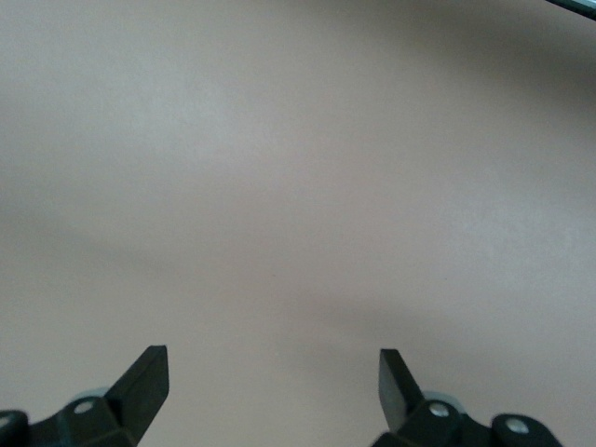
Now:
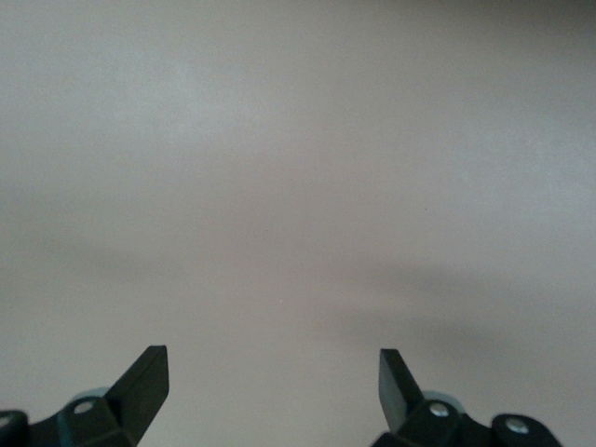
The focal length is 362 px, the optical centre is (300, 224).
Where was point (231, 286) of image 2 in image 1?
[223, 329]
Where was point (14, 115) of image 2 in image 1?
[20, 105]
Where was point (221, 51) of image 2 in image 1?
[259, 80]
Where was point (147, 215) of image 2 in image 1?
[145, 237]
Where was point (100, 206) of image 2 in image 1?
[94, 218]
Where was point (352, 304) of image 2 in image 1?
[352, 369]
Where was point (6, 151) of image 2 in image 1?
[2, 141]
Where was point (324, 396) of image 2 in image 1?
out of view
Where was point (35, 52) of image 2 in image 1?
[60, 44]
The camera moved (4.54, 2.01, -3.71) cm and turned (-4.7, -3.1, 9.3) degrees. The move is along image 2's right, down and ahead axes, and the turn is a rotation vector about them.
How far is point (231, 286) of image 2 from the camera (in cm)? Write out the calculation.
In image 1: (223, 329)
Lens distortion: small
With the camera's turn undone = (223, 329) rotated by (4.7, 3.1, -9.3) degrees = (260, 306)
Shift in x = 260 − 231 = 29 px
Pixels from centre = 260 − 300 = -40 px
Depth = (focal length × move right − pixels from centre × move ahead) / shift = (362 × 4.54 − (-40) × (-3.71)) / 29 = (1643.48 − 148.4) / 29 = 1495.08 / 29 = 51.6 cm
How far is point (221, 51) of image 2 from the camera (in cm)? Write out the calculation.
In image 1: (259, 80)
Lens distortion: small
With the camera's turn undone = (259, 80) rotated by (4.7, 3.1, -9.3) degrees = (252, 53)
Shift in x = 252 − 221 = 31 px
Pixels from centre = 252 − 300 = -48 px
Depth = (focal length × move right − pixels from centre × move ahead) / shift = (362 × 4.54 − (-48) × (-3.71)) / 31 = (1643.48 − 178.08) / 31 = 1465.4 / 31 = 47.3 cm
